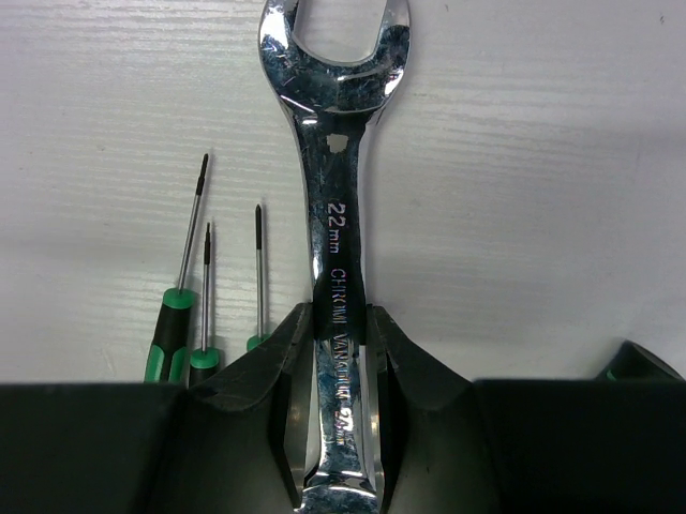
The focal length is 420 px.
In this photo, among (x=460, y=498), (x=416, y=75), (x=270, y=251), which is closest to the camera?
(x=460, y=498)

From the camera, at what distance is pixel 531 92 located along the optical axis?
0.122m

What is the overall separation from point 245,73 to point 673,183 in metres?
0.135

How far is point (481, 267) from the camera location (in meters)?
0.142

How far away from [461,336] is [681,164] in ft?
0.284

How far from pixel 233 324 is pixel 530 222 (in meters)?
0.108

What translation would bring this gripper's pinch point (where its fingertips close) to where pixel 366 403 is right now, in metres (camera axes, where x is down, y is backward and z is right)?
(0.033, -0.005, 0.010)

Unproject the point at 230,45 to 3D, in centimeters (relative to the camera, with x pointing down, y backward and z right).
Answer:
(-6.1, -12.2, -3.1)

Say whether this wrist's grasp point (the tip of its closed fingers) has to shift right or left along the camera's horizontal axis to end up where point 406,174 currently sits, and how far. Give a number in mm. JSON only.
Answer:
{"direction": "right", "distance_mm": 21}

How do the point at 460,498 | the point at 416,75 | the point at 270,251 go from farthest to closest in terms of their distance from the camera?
the point at 270,251
the point at 416,75
the point at 460,498

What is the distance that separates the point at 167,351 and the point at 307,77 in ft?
0.340

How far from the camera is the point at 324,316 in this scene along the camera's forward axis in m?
0.142

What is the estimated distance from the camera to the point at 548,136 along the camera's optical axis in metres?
0.126

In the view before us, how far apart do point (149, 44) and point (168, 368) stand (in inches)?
4.19

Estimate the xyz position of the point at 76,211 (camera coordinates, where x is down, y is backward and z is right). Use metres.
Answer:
(-0.015, -0.141, -0.089)

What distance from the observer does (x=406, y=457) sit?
0.062 m

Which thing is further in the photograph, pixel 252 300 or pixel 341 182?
pixel 252 300

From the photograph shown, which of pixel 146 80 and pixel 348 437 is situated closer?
pixel 146 80

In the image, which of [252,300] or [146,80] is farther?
[252,300]

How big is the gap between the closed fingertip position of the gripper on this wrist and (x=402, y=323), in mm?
23

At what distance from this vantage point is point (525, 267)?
141 millimetres

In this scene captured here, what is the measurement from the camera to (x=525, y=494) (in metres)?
0.029

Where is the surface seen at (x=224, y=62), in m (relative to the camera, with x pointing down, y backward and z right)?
(-0.057, -0.123, -0.034)

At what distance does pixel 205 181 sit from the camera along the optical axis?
13.6cm

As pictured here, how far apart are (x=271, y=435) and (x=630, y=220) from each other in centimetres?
12.9

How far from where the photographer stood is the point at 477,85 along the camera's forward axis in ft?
0.402

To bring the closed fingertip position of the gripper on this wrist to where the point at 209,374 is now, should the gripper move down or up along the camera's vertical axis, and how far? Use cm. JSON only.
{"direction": "down", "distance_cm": 2.3}
